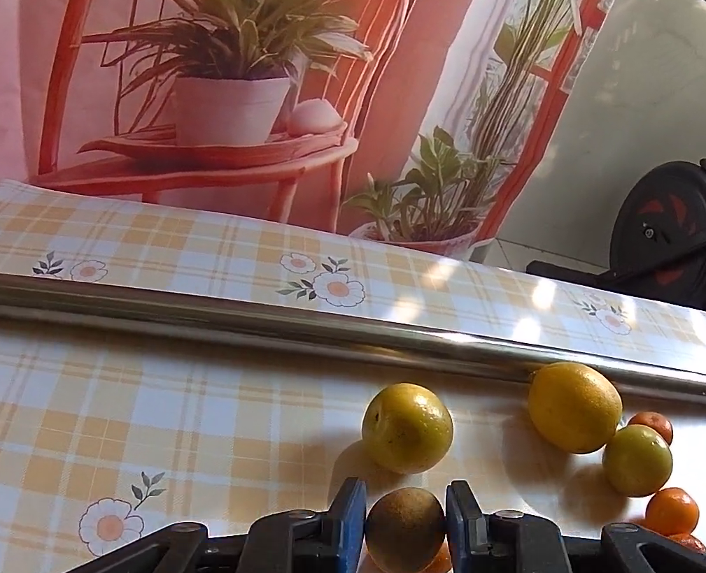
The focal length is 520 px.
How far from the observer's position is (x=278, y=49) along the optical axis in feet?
1.756

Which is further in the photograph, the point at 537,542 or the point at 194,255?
the point at 194,255

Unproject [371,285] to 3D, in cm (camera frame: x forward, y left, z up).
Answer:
(40.0, -1.4, 0.1)

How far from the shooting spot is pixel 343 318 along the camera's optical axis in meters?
0.314

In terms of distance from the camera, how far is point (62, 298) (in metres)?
0.277

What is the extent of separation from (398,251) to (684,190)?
111.1cm

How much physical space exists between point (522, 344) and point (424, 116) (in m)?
0.531

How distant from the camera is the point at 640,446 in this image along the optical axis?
0.895 ft

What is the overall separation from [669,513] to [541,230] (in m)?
1.383

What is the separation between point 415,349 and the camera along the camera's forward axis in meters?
0.318

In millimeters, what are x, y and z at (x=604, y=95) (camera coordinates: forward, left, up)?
(1289, -682, 565)

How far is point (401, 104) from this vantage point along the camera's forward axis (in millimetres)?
725

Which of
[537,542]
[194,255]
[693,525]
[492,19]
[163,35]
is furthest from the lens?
[492,19]

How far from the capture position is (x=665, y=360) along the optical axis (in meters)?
0.430

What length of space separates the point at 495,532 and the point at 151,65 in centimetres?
51.1

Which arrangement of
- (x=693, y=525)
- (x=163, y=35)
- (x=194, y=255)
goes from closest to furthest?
(x=693, y=525) → (x=194, y=255) → (x=163, y=35)

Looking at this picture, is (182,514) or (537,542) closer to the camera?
(537,542)

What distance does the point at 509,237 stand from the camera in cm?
155.4

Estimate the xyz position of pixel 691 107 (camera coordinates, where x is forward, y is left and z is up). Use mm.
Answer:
(1282, -992, 587)

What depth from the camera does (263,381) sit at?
29.5cm

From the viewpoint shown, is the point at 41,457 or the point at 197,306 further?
the point at 197,306

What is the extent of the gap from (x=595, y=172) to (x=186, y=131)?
50.29 inches

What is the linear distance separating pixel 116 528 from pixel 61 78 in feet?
1.340
